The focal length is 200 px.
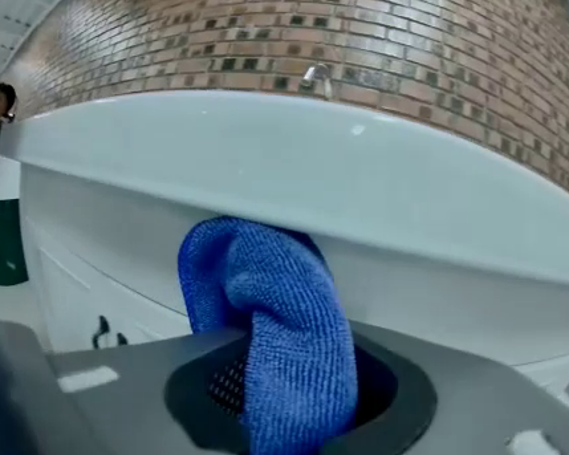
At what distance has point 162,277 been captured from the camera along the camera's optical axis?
0.482 ft

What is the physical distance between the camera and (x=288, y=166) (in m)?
0.07

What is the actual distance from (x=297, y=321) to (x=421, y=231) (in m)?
0.06

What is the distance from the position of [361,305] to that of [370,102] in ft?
1.91

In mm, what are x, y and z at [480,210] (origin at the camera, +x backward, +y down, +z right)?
(-56, -6, 74)

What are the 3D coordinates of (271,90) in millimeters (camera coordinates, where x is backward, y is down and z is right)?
(-530, -409, -47)

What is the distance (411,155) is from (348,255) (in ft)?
0.22

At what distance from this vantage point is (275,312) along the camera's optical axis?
0.260 feet

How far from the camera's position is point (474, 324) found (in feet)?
0.33

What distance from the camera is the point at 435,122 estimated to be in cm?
45.1

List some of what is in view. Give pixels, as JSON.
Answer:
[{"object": "blue cloth", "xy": [269, 323]}]

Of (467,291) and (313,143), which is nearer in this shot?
(313,143)

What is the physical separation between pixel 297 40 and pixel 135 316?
753 millimetres

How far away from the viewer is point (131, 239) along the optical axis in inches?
5.84

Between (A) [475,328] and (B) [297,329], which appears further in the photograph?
(A) [475,328]

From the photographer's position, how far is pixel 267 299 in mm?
81

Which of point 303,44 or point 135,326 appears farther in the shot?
point 303,44

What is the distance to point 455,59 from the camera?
1.252 ft
